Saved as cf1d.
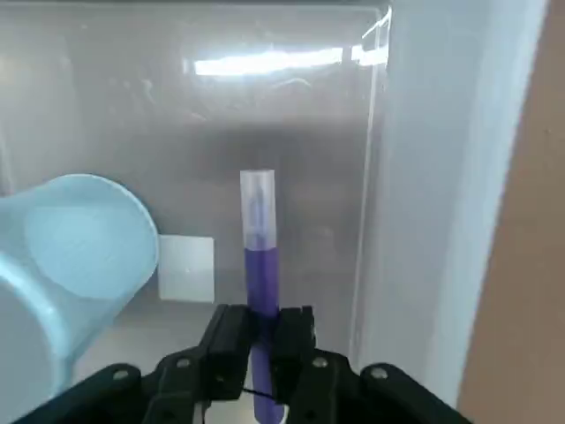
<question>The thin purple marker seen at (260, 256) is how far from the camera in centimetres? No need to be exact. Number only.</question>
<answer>14</answer>
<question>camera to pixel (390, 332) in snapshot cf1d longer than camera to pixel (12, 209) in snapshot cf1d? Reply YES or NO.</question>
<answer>YES</answer>
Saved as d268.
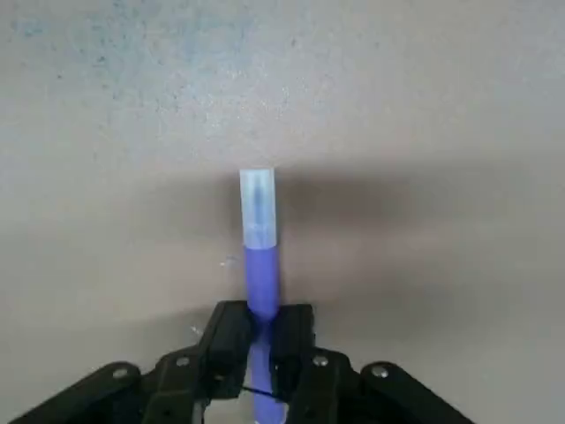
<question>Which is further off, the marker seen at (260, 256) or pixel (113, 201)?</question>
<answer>pixel (113, 201)</answer>
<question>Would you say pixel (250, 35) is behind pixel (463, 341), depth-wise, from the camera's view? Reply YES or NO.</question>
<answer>NO</answer>
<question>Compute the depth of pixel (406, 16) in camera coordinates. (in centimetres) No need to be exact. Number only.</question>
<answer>14</answer>
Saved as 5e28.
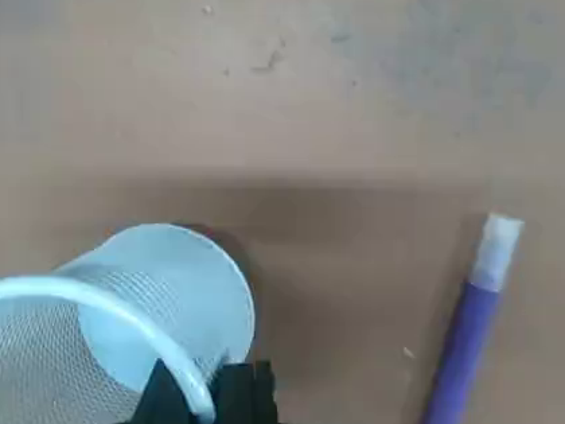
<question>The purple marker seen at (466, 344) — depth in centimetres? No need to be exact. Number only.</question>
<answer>26</answer>
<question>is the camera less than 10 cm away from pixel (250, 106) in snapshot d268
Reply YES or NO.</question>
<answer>NO</answer>
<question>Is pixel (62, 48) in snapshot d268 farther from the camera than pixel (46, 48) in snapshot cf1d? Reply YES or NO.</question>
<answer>NO</answer>
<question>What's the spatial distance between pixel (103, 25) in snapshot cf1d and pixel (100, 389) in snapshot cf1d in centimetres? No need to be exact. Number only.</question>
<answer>17</answer>
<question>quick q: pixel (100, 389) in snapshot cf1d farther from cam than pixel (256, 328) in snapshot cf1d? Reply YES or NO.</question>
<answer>NO</answer>
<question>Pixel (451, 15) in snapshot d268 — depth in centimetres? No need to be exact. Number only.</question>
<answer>14</answer>
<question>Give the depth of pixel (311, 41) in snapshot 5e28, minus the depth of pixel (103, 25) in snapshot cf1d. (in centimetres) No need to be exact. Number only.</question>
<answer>7</answer>
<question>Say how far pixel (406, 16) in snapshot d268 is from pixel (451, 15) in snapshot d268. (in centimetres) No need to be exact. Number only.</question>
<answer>2</answer>
